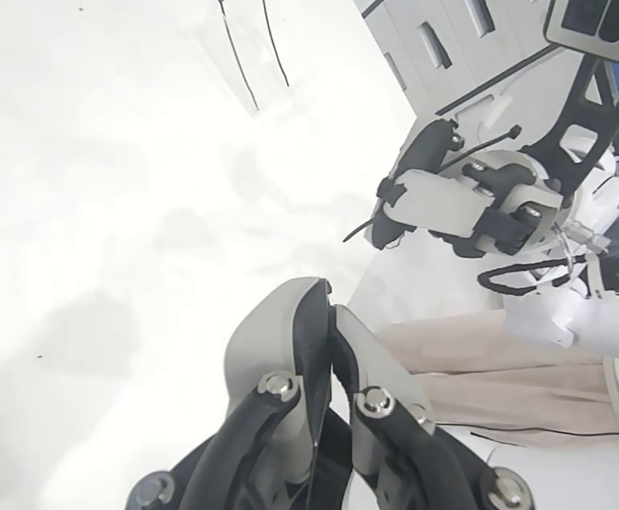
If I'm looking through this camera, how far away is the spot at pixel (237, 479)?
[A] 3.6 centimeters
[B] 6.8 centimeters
[B] 6.8 centimeters
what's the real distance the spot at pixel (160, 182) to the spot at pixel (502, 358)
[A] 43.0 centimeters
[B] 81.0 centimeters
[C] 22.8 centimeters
[B] 81.0 centimeters
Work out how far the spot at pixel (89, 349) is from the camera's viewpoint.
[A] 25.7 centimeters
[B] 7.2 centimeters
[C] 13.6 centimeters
[A] 25.7 centimeters
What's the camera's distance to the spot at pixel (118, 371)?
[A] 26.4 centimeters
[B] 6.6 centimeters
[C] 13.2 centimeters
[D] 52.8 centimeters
[A] 26.4 centimeters
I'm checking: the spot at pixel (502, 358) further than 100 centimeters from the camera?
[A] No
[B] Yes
[A] No
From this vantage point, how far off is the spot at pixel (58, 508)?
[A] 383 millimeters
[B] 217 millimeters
[B] 217 millimeters
